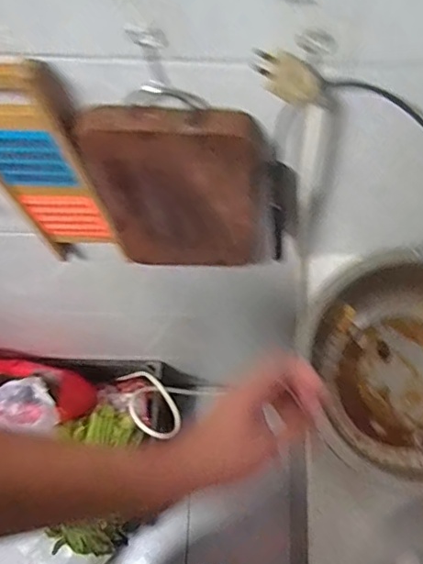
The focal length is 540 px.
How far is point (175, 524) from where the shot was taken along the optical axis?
1.427 meters

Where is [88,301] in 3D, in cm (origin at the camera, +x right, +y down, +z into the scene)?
(-25.4, 4.4, 117.1)

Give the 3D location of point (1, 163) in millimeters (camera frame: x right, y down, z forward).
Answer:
(-209, -117, 586)

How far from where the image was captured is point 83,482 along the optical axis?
0.392m

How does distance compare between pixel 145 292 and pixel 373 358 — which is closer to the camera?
pixel 373 358

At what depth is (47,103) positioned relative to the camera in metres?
0.511

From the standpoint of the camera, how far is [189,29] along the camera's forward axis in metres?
0.451

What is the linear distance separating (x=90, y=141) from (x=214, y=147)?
119mm

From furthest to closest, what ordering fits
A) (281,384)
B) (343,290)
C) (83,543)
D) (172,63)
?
(83,543)
(343,290)
(172,63)
(281,384)

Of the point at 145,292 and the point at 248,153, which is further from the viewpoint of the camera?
the point at 145,292

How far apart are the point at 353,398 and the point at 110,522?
73.8 cm

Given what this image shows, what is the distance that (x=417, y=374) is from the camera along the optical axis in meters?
0.690

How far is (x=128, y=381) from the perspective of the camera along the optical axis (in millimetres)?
1361

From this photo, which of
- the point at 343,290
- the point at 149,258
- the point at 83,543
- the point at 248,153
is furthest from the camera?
the point at 83,543

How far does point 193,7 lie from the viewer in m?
0.442

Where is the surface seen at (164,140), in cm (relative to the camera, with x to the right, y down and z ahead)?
(-4.2, -13.1, 53.0)

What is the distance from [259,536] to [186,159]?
1180mm

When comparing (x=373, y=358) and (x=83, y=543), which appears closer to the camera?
(x=373, y=358)

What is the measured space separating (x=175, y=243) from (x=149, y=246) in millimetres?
37

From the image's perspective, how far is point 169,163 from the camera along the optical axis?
1.829 ft

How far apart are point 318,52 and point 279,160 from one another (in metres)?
0.117

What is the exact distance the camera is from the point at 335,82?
1.517 feet

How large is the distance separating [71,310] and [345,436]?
71.0cm
